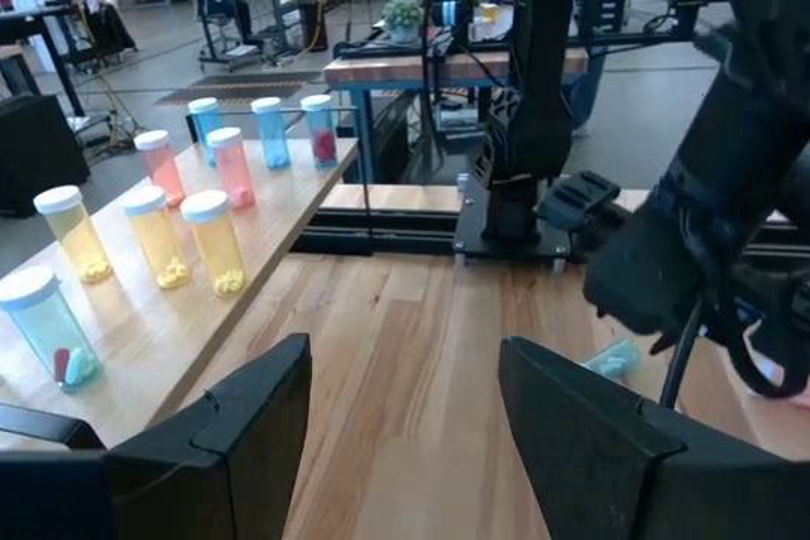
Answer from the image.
lateral/vertical alignment correction for the pink bottle near x=152, y=143
(in inches)
Answer:
I'd say 7.2 in left and 0.9 in up.
For alignment with the white cap near x=32, y=284, is a left correction of the hand required? Reply YES or NO.
Answer:
YES.
After going 30 in forward, am I still short of the pink bottle near x=152, y=143? Reply YES or NO.
Answer:
NO.
Quick check: fingertips to the white cap near x=32, y=284, along the approach axis, how far (inches)?
Answer:
Estimated 4.1 in.
